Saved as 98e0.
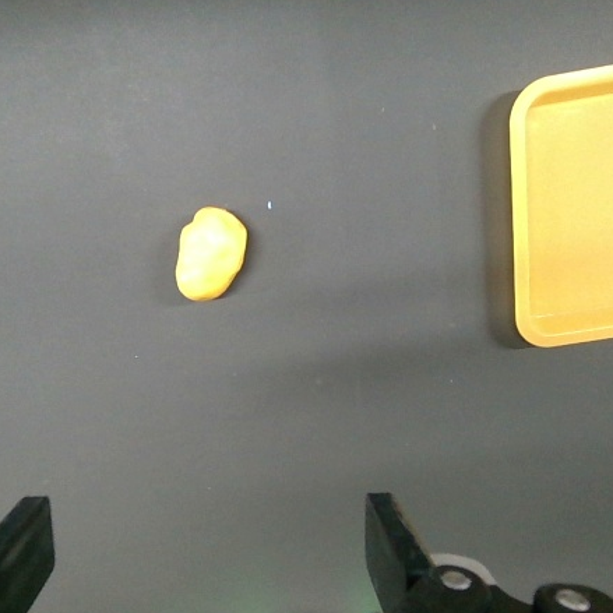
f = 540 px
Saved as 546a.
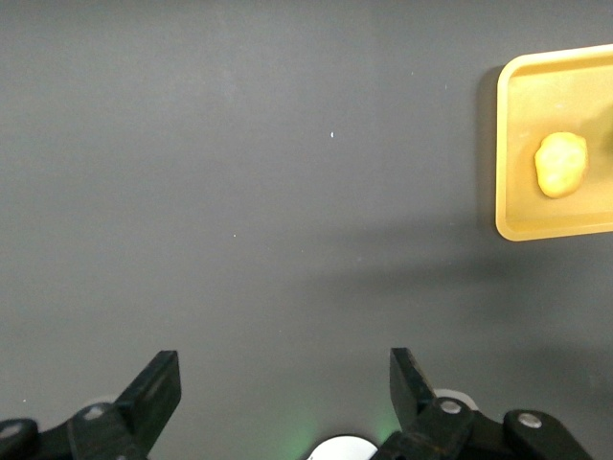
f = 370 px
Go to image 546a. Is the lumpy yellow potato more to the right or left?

right

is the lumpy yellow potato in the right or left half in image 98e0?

left

